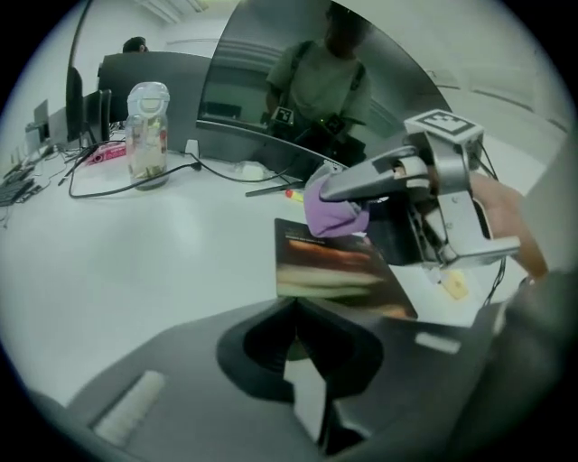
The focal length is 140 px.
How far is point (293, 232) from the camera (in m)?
0.22
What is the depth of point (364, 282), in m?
0.19
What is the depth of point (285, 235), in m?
0.21
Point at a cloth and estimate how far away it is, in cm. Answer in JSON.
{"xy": [328, 218], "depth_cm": 14.0}
